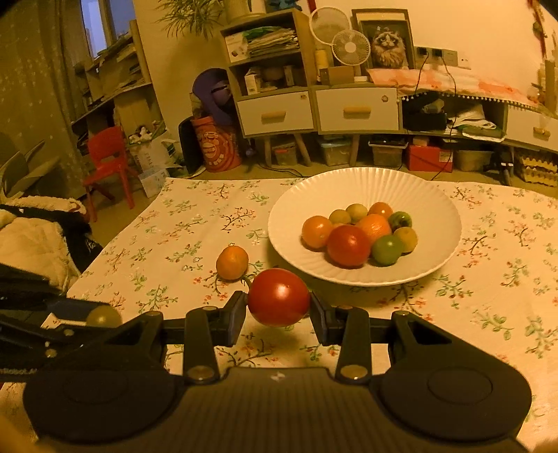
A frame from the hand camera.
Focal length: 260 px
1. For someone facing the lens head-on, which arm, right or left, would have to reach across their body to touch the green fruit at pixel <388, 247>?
right
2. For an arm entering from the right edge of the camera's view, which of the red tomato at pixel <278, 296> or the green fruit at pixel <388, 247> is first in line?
the green fruit
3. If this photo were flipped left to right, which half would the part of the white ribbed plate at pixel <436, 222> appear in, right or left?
left
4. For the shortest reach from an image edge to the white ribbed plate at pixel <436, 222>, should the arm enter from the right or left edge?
right
